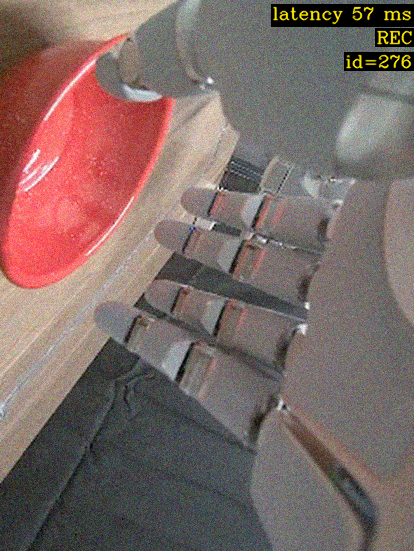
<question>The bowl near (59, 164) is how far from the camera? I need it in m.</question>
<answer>0.280 m</answer>
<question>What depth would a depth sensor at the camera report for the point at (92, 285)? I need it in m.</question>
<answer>0.545 m</answer>
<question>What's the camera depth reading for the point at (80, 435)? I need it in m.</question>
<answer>0.729 m</answer>
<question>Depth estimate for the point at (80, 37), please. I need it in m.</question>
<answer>0.234 m</answer>
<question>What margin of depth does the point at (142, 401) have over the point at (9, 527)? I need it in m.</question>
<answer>0.151 m</answer>
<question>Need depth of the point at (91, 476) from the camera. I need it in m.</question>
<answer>0.699 m</answer>
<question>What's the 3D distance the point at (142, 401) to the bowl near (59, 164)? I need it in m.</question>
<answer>0.602 m</answer>
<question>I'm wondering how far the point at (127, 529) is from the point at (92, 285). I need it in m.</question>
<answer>0.416 m</answer>
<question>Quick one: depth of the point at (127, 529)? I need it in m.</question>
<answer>0.673 m</answer>
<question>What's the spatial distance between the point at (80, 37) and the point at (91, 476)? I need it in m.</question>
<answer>0.684 m</answer>
